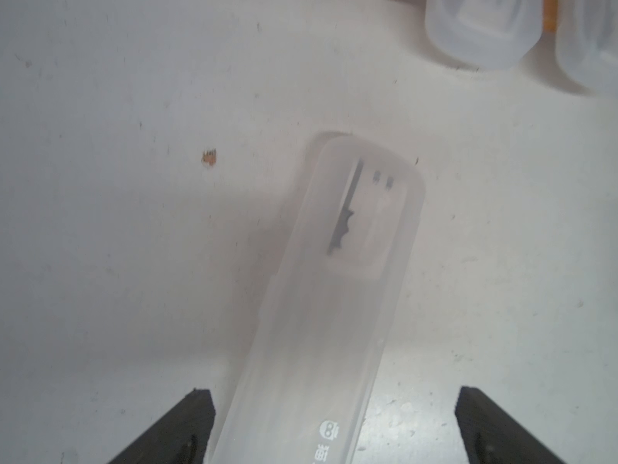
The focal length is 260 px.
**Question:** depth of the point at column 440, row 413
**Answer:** 6.7 in.

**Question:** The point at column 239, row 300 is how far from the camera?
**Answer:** 6.5 in.

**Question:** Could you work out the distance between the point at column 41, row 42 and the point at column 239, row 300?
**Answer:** 7.7 in.

